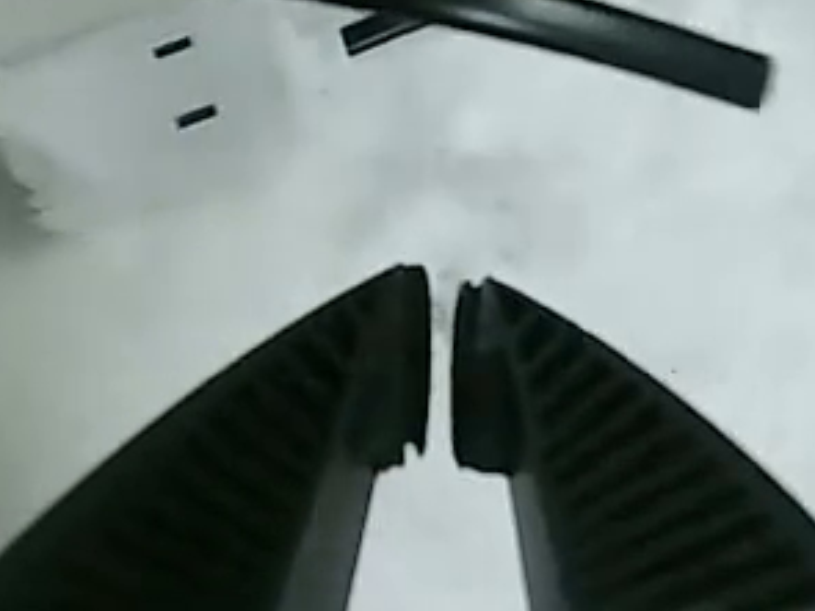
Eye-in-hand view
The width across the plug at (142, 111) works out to 3.3 cm.
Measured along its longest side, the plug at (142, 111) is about 5.1 cm.
